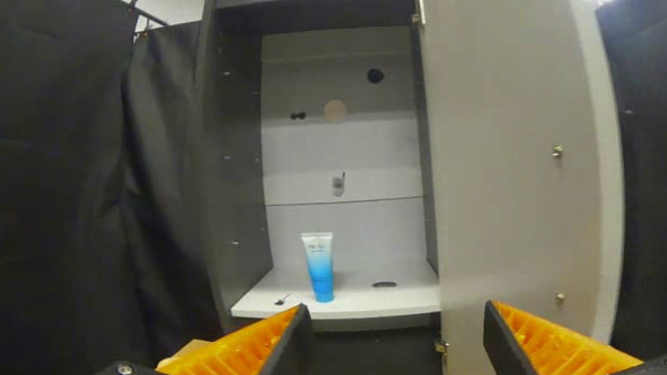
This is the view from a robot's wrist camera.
Out of the blue tube seen at column 319, row 266 and the cabinet seen at column 240, row 186, which one is the farther away?
1) the cabinet 2) the blue tube
1
Out of point column 304, row 208 and point column 343, row 287, which one is the farther away?
1) point column 304, row 208 2) point column 343, row 287
1
Out of point column 458, row 312 and point column 249, row 159, which one is the farther away?
1) point column 458, row 312 2) point column 249, row 159
2
